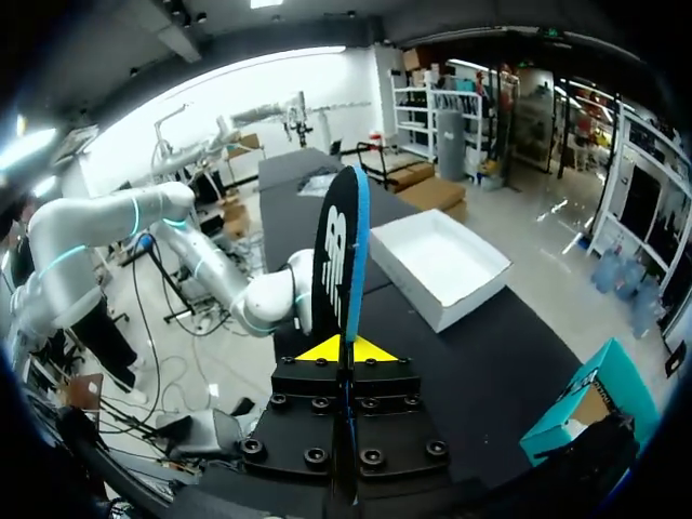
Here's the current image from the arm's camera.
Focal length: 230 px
Operator: Need depth of the white box at [449, 265] from the camera. (in cm) Use a full sentence.
Robot: Measured from the camera, the white box at [449, 265] is 70 cm away.
Operator: As seen in the photo, which lies farther from the camera: the surface at [279, 295] or the surface at [180, 119]? Use a full sentence.
Robot: When the surface at [279, 295] and the surface at [180, 119] are compared by camera distance, the farther is the surface at [180, 119].
Operator: Give the depth of the surface at [501, 255] relative to the camera. (in cm) Use a full sentence.
Robot: Along the camera's viewing axis, the surface at [501, 255] is 56 cm out.
Operator: Say whether the surface at [376, 159] is located less than 1100 cm from the camera that shot this. (yes/no)
Robot: yes
Operator: camera to the surface at [261, 167] distance pls
(in cm) Use a full sentence.
Robot: As far as I can tell, the surface at [261, 167] is 222 cm from the camera.
